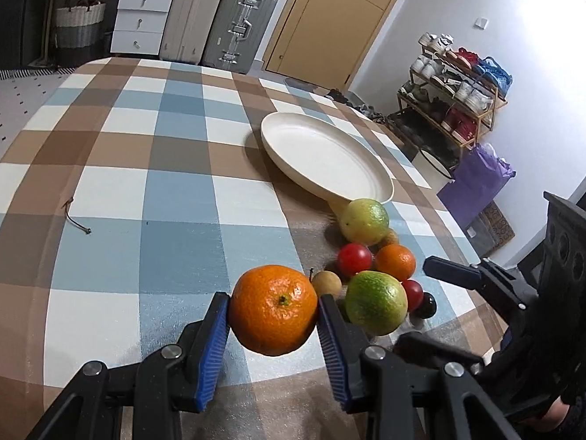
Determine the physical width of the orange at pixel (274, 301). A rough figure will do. 4 centimetres
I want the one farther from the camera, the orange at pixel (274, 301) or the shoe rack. The shoe rack
